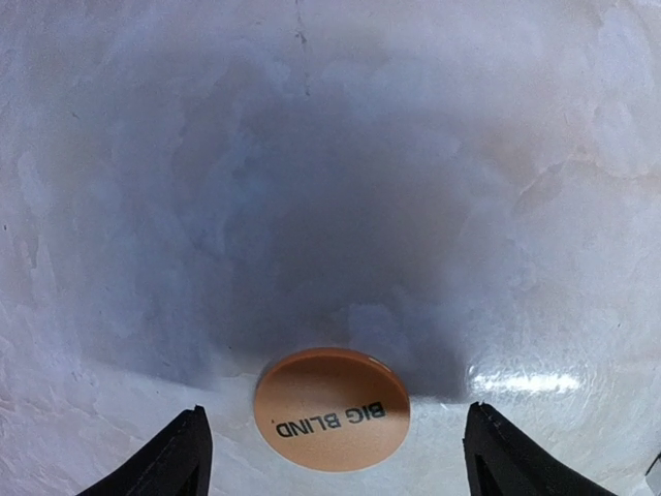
| the surface at (225, 98) distance from the surface at (386, 204) | 50 millimetres |
| nearer the camera, the surface at (34, 381) or the surface at (72, 40) | The surface at (72, 40) |
| measured depth of the surface at (612, 351) | 95 millimetres |
